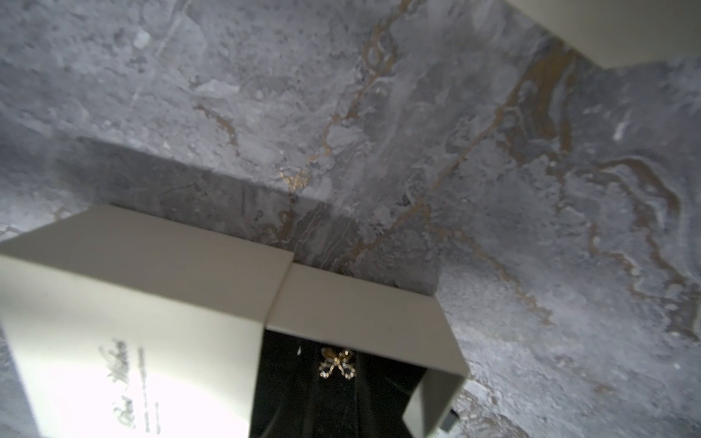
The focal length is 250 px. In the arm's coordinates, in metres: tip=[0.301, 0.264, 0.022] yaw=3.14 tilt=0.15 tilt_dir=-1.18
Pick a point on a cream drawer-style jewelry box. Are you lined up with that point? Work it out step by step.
Cream drawer-style jewelry box: pixel (142, 303)
Going straight down, the gripper lands at: (343, 324)
Offset right in the picture ≈ -0.053 m
Offset up in the picture ≈ 0.035 m
Picture right, in the arm's axes = (cos(yaw), sin(yaw)) = (cos(3.14), sin(3.14)) = (-1.000, 0.002)
Picture up, in the arm's axes = (-sin(yaw), cos(yaw)) = (-0.002, -1.000)
Move = offset right · picture right + offset up · picture up = -0.053 · (-1.000, 0.002) + 0.035 · (-0.002, -1.000) = (0.053, -0.035) m
Goal = tip + move = (0.301, 0.264) + (0.053, -0.035) = (0.354, 0.229) m
Distance to move = √(0.053² + (-0.035)²) = 0.064 m
Lined up (within 0.02 m)? 0.064 ≥ 0.02, so no
